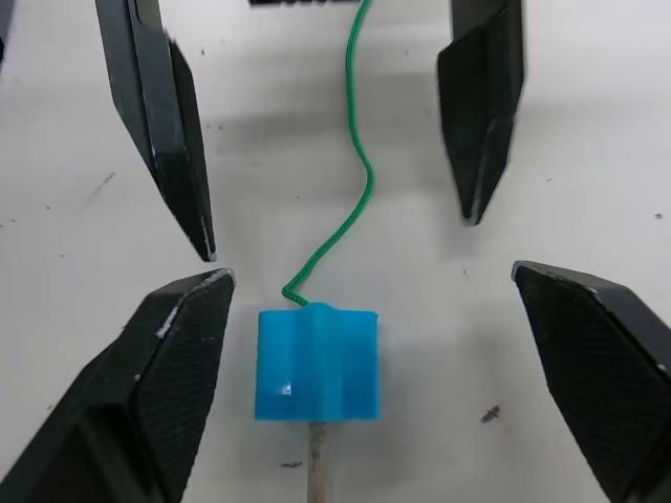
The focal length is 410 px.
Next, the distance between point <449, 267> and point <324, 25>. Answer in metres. 0.123 m
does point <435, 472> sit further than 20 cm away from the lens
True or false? False
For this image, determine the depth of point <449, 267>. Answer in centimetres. 13.8 cm
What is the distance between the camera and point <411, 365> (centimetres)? 12.6 cm
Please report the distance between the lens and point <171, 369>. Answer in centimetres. 6.6 cm
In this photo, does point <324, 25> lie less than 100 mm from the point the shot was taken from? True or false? False
